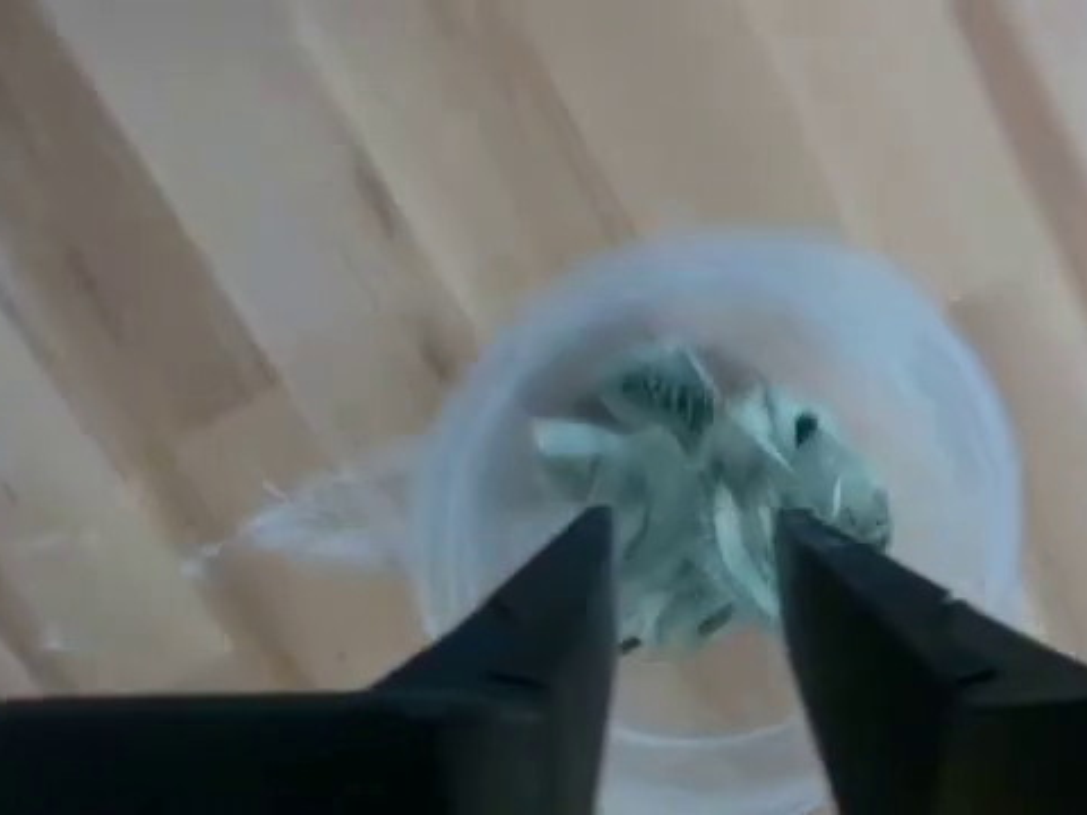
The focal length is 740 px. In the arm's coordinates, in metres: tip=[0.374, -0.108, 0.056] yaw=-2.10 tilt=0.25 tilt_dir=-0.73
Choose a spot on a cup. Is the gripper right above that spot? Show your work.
Cup: at (945, 465)
Where the gripper would land: (670, 483)
Offset right in the image ≈ 0.073 m
Offset up in the image ≈ -0.004 m
Image right, in the arm's axes = (cos(yaw), sin(yaw)) = (cos(-2.10), sin(-2.10)) = (-0.505, -0.863)
Image up, in the arm's axes = (-sin(yaw), cos(yaw)) = (0.863, -0.505)
Move = offset right × image right + offset up × image up = 0.073 × (-0.505, -0.863) + (-0.004) × (0.863, -0.505) = (-0.040, -0.061) m
Target = tip + move = (0.374, -0.108) + (-0.040, -0.061) = (0.334, -0.169) m
Distance to move = √((-0.040)² + (-0.061)²) = 0.073 m
Lined up (within 0.02 m)? 0.073 ≥ 0.02, so no
